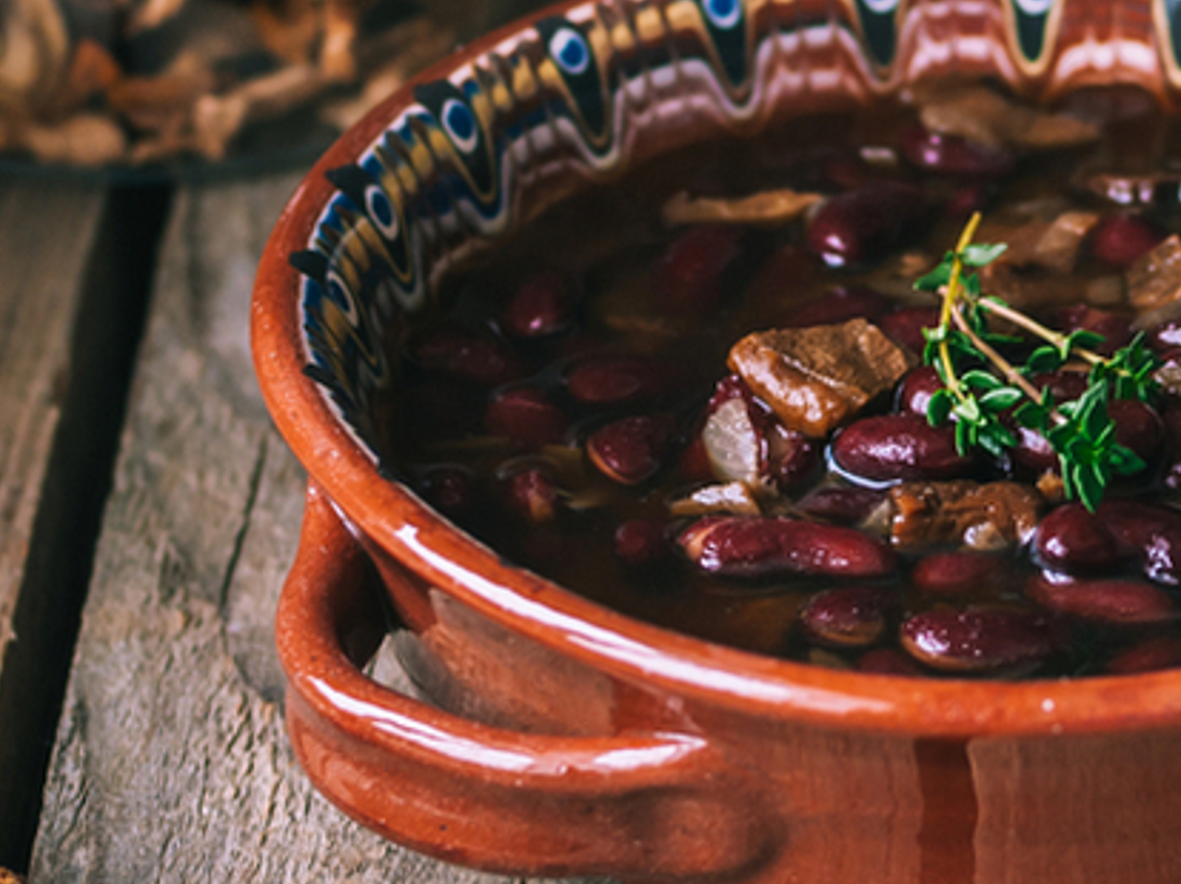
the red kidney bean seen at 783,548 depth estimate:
41.7 centimetres
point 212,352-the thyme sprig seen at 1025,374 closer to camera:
the thyme sprig seen at 1025,374
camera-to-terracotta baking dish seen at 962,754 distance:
38.4 centimetres
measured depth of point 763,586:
41.6 centimetres
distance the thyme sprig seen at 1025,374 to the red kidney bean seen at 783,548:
3.7 centimetres
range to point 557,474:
43.3 centimetres
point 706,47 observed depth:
50.0 centimetres
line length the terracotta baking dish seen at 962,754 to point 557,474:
7.1 centimetres
